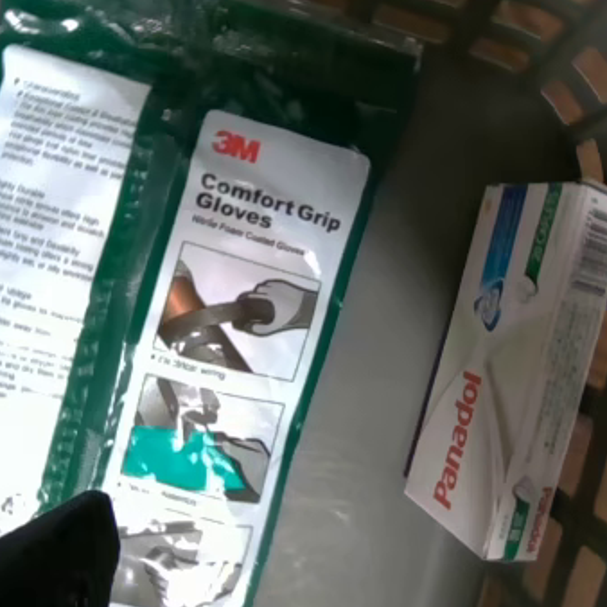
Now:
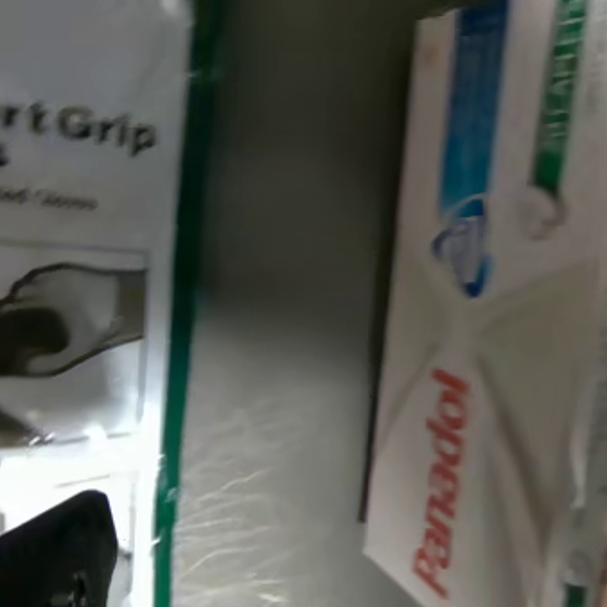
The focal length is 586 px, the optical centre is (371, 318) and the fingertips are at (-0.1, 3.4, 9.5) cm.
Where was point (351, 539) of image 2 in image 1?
[397, 486]
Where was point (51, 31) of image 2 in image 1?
[305, 170]
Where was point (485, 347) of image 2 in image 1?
[492, 358]
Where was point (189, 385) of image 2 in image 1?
[324, 361]
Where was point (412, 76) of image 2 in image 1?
[478, 215]
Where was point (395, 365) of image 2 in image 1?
[443, 372]
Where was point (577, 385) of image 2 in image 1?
[534, 380]
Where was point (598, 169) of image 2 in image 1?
[555, 271]
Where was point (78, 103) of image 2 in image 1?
[308, 203]
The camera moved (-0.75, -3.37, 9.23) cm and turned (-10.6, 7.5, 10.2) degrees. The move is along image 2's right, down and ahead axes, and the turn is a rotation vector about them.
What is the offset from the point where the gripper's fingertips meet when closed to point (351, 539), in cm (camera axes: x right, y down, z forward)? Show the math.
Same point in image 1: (397, 486)
Lens distortion: small
With the camera's turn undone = (397, 486) rotated by (10.6, -7.5, -10.2) degrees = (340, 374)
Parallax in y = 374 - 539 = -165 px
Pixels from centre = 374 - 318 = 56 px
Depth = (focal length * move down - pixels from centre * move ahead) / parallax = (586 * (-3.37) - 56 * 9.23) / (-165) = (-1974.82 - 516.88) / (-165) = -2491.7 / (-165) = 15.1 cm
Right of the camera = (x - centre x) * depth / focal length = (351 - 371) * 15.1 / 586 = -0.5 cm
Down from the camera = (y - centre y) * depth / focal length = (539 - 318) * 15.1 / 586 = 5.7 cm
From the fingertips = (right, down, depth) - fingertips = (-0.5, 5.7, 15.1) - (-0.1, 3.4, 9.5) = (-0.4, 2.3, 5.6) cm
Would closing now pinch that exact spot? no
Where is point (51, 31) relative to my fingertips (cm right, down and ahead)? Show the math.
Same point in image 1: (305, 170)
Lens distortion: small
With the camera's turn undone = (305, 170) rotated by (10.6, -7.5, -10.2) degrees = (181, 65)
Parallax in x = 181 - 51 = 130 px
Pixels from centre = 181 - 371 = -190 px
Depth = (focal length * move right - pixels from centre * move ahead) / parallax = (586 * (-0.75) - (-190) * 9.23) / 130 = (-439.5 - (-1753.7)) / 130 = 1314.2 / 130 = 10.1 cm
Right of the camera = (x - centre x) * depth / focal length = (51 - 371) * 10.1 / 586 = -5.5 cm
Down from the camera = (y - centre y) * depth / focal length = (31 - 318) * 10.1 / 586 = -4.9 cm
From the fingertips = (right, down, depth) - fingertips = (-5.5, -4.9, 10.1) - (-0.1, 3.4, 9.5) = (-5.4, -8.3, 0.6) cm
Would closing now pinch that exact spot? no
